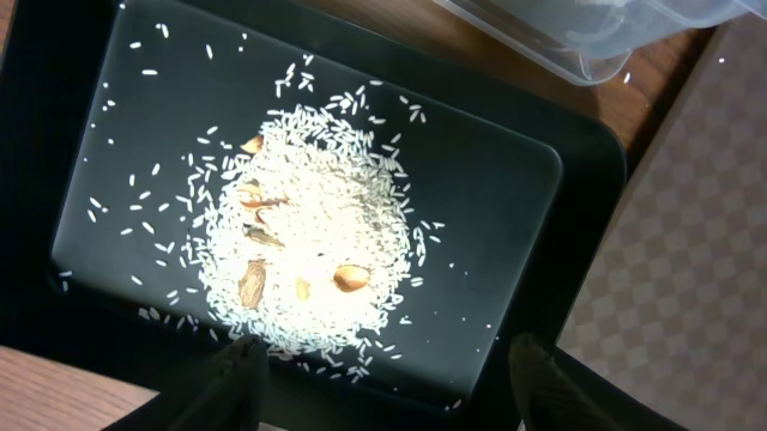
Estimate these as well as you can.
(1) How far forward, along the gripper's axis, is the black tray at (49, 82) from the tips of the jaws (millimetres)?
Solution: 115 mm
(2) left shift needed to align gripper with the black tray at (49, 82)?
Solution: Yes
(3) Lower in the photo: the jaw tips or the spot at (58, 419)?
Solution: The spot at (58, 419)
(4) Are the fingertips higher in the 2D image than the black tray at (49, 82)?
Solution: No
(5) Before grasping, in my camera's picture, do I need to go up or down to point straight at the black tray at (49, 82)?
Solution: Up
